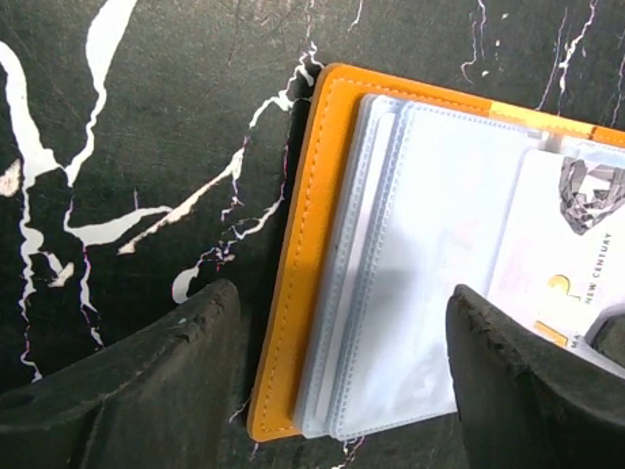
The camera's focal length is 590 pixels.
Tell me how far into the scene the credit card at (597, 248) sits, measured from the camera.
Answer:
It's 17.6 cm away.
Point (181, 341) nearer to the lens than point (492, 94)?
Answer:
yes
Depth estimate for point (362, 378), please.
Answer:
Roughly 16.3 cm.
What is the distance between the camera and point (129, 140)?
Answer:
Point (129, 140) sits about 13.0 cm away.
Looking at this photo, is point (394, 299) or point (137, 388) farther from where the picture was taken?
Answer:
Point (394, 299) lies farther out.
